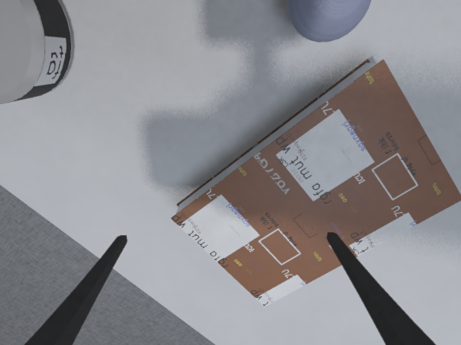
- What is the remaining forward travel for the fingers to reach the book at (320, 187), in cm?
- 6.7 centimeters.
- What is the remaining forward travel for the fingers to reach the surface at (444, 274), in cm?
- 8.7 centimeters.
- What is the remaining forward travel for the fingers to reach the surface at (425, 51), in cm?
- 8.1 centimeters.
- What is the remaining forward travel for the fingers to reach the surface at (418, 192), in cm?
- 6.3 centimeters.
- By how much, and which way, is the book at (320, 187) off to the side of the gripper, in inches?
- 2.6 inches to the right.
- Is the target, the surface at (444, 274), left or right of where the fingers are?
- Right.
